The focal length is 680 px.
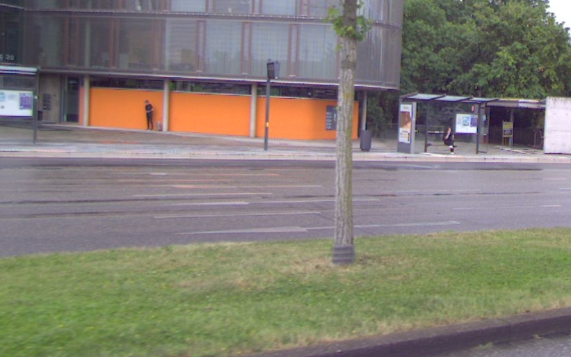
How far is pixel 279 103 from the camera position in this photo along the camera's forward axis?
39.6 metres

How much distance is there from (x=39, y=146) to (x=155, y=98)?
701 inches

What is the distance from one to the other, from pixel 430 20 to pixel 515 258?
4776 centimetres

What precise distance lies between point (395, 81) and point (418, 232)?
29.9 m

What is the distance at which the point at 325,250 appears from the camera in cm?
759

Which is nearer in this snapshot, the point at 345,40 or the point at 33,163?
the point at 345,40

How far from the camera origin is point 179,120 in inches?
1642

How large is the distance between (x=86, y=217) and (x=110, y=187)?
4481 millimetres

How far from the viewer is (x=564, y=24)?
138 ft

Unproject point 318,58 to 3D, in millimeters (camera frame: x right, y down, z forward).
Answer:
(1839, -6267, 37307)

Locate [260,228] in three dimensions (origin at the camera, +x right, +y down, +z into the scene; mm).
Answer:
(-354, 729, 10779)

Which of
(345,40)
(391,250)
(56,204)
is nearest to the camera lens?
(345,40)

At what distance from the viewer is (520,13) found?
4444cm

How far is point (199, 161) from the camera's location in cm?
2436

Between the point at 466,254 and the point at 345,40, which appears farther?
the point at 466,254

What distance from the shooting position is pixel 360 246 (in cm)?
774

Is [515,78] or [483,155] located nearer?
[483,155]

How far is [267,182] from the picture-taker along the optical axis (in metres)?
18.1

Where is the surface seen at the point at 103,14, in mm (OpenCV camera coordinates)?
(-10093, -8987, 40870)

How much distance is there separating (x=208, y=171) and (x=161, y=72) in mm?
21352

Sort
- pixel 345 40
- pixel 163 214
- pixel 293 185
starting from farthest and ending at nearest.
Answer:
pixel 293 185 > pixel 163 214 > pixel 345 40

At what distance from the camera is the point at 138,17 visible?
40.0 meters

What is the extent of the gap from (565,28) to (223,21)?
73.9 ft
